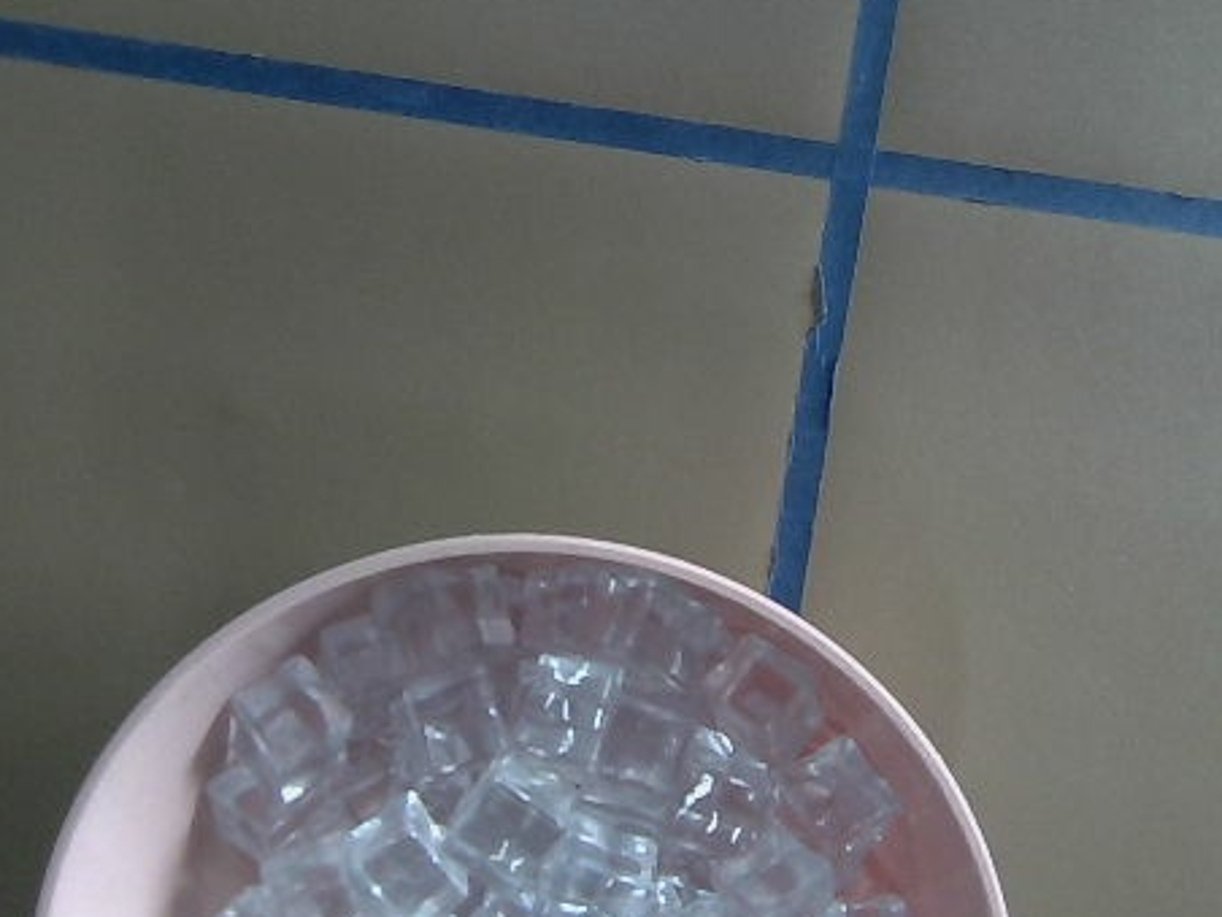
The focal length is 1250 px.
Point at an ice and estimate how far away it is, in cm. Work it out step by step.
Pixel: (763, 691)
Edge pixels: (720, 664), (813, 734)
Size in pixels = √((813 - 720)² + (734 - 664)²) = 116 px
True size ≈ 2.9 cm
Depth = focal length × true size / size in pixels = 1250 × 2.9 / 116 = 31.2 cm
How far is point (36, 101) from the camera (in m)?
0.339
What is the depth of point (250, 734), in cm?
28.9
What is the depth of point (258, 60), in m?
0.339
